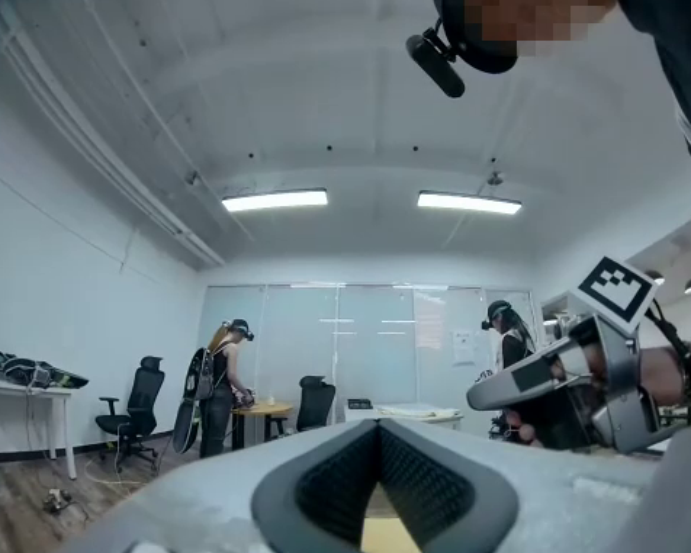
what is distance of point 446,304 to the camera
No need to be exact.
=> Close to 275 cm.
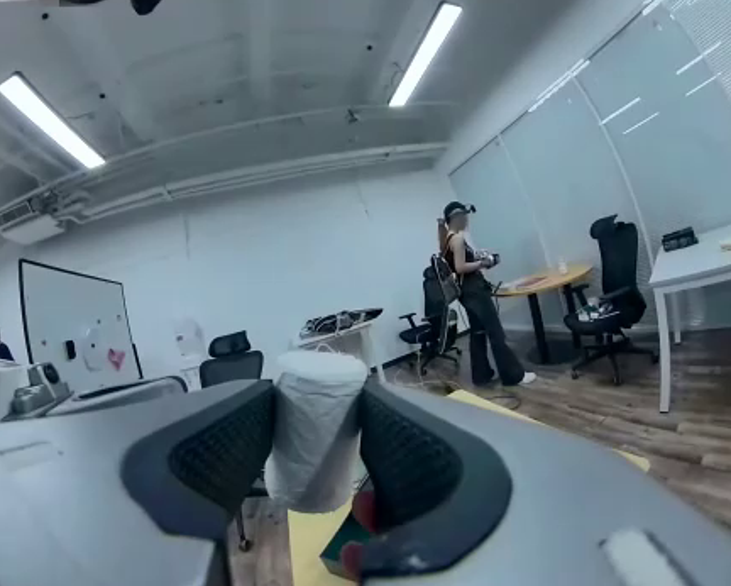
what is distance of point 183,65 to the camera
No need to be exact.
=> Close to 145 cm.
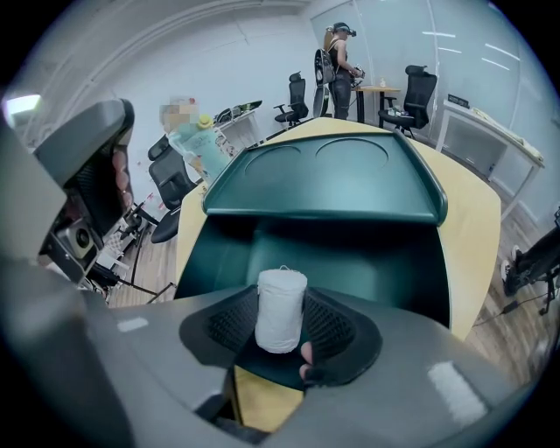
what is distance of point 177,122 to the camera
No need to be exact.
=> Close to 14 cm.
